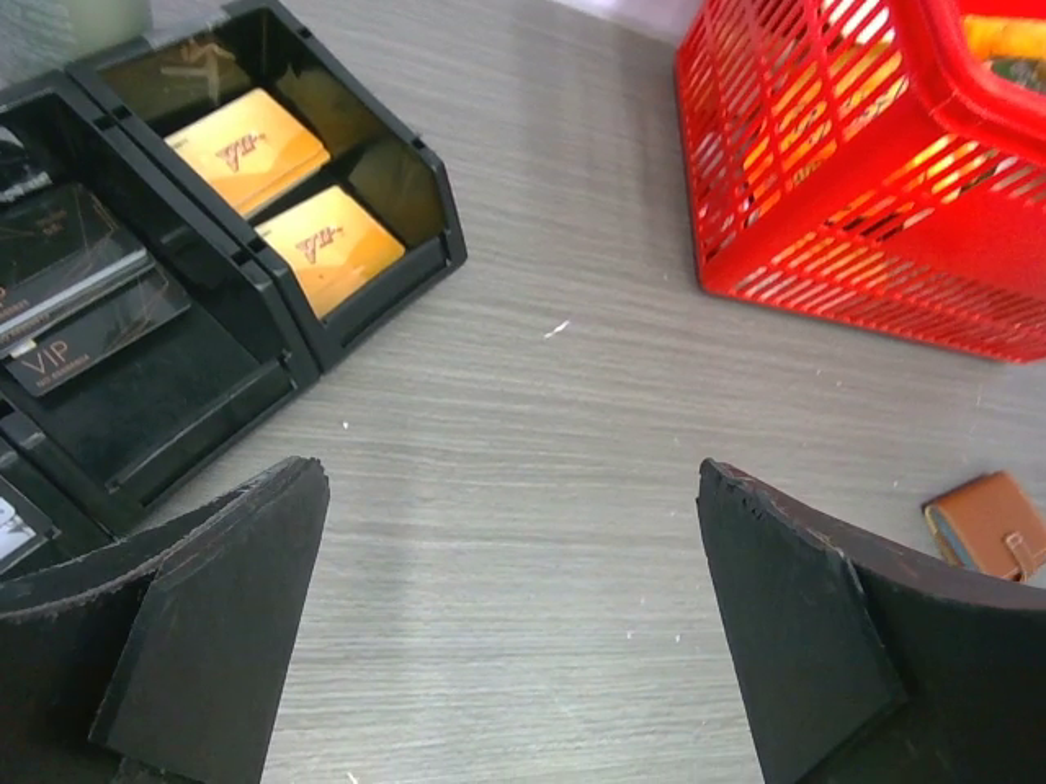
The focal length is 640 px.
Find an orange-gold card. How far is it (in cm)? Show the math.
Pixel: (249, 147)
Endpoints: (214, 113), (288, 187)
Span in the image = sqrt((288 - 214)^2 + (187 - 113)^2) = 105 px
Physical span: about 6.0 cm
Depth = focal length * physical span / span in the image = 640 * 6.0 / 105 = 36.6 cm
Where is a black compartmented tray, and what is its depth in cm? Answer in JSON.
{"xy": [157, 82], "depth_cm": 33.0}
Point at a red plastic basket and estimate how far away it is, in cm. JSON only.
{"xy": [867, 167], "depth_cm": 34.4}
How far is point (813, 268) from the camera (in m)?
0.450
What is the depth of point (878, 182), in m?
0.352
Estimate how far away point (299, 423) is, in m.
0.354
